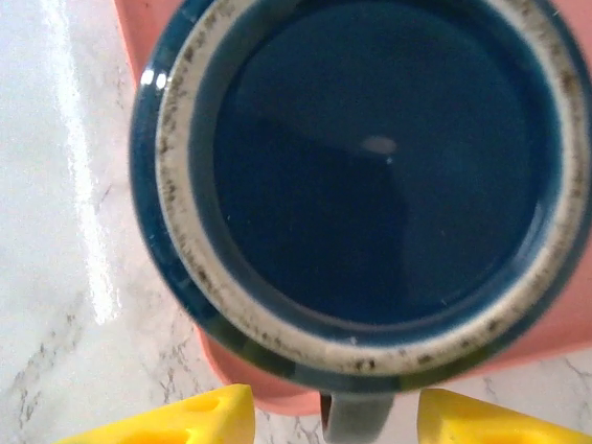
Q1. How far must the end effector travel sideways and vertically to aim directly at the mug at <366, 171>? Tell me briefly.
A1. You'd go 0.2 inches right and 2.2 inches up.

